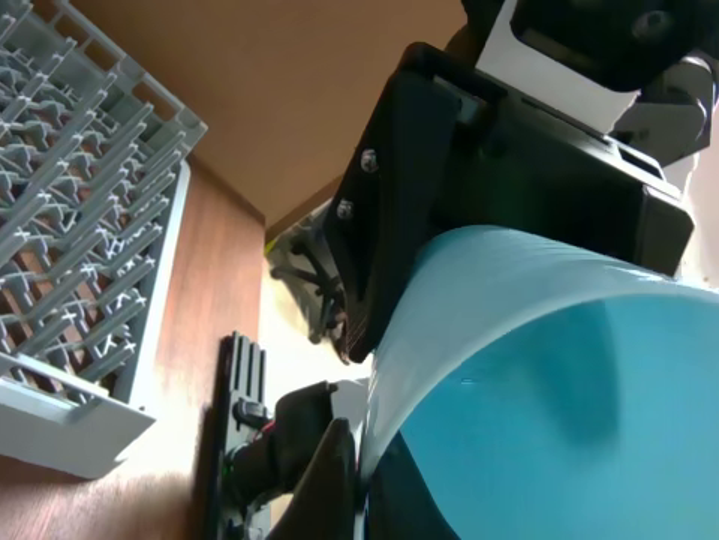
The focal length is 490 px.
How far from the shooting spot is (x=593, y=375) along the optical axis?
0.422 ft

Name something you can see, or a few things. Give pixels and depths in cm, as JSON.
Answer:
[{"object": "cup", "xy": [605, 390], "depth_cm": 12.7}]

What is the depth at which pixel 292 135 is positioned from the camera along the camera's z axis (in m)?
0.859

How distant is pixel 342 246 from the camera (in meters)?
0.154

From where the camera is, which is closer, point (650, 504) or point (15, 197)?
point (650, 504)

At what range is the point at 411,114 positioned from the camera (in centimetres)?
13.3

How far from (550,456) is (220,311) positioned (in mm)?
604

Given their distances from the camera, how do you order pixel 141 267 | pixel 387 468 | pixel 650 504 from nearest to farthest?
1. pixel 387 468
2. pixel 650 504
3. pixel 141 267

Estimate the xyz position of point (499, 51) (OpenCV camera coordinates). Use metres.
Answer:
(0.044, -0.068, 0.150)

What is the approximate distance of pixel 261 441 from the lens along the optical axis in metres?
0.488

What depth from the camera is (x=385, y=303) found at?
11.6 cm

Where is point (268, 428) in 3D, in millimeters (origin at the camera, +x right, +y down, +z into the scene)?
(-97, 169, 522)

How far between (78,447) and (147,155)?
0.431 metres

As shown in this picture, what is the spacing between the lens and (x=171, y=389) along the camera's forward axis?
1.770 ft

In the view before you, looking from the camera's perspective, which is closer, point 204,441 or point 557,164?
point 557,164

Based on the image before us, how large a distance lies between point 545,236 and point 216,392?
521mm

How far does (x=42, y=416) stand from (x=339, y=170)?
677mm

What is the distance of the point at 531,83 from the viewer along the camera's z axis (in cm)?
15.4
